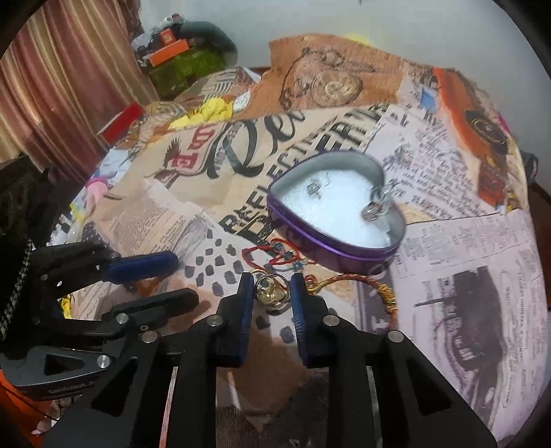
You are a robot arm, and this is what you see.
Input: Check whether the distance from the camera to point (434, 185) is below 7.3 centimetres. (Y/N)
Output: N
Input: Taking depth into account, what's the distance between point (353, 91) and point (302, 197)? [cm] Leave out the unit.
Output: 40.9
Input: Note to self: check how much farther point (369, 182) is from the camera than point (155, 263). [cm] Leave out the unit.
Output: 3.0
